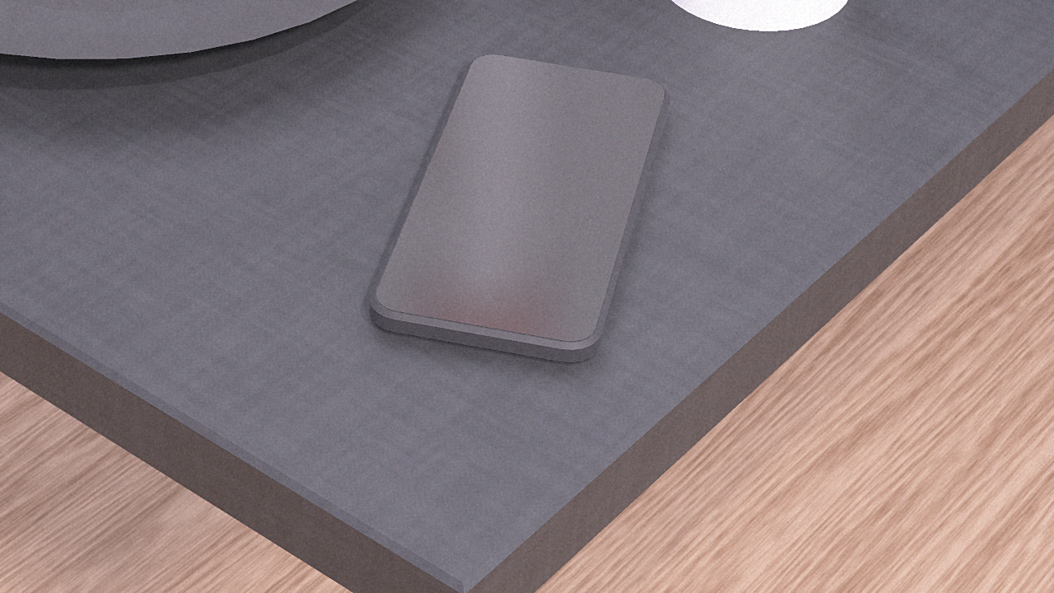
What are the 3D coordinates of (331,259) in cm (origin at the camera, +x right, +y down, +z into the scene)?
(-6.2, -1.2, 73.2)

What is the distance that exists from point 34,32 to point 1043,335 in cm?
114.4

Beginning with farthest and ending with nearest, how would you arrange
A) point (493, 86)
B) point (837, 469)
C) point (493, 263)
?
1. point (837, 469)
2. point (493, 86)
3. point (493, 263)

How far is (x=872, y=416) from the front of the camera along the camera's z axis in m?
1.702

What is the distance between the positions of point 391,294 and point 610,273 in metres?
0.069

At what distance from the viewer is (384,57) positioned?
32.35 inches

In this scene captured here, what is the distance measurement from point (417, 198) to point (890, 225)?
15.9 cm

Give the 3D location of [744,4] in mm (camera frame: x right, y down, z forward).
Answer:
(79, -106, 841)

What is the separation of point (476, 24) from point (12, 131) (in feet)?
0.565

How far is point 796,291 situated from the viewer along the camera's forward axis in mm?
733

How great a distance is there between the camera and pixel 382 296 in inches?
27.80

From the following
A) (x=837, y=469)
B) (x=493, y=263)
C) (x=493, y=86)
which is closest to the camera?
(x=493, y=263)

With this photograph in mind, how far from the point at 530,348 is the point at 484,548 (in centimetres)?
8.0

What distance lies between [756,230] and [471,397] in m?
0.126

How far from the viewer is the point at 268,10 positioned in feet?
2.674

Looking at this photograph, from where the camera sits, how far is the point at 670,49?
2.740 feet

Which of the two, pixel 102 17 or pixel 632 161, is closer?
pixel 632 161

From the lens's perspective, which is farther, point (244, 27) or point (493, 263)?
point (244, 27)

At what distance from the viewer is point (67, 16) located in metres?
0.820

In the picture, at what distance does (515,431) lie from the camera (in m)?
0.675

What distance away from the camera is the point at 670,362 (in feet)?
2.302

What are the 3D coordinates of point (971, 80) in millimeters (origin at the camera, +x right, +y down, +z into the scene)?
(159, -77, 830)
